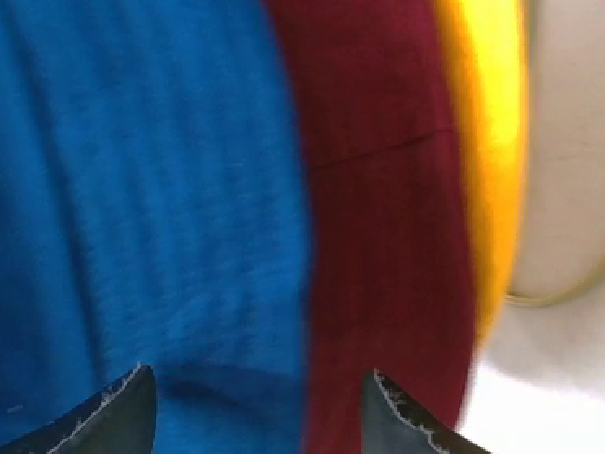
(1) If this photo were rotated 180 degrees, would the fabric at (x=34, y=181) end up right of centre?
Solution: yes
(2) If the hand sits mid-frame, which side of it, left or right, has more room to spare because of the fabric at (x=34, y=181)?
Solution: right
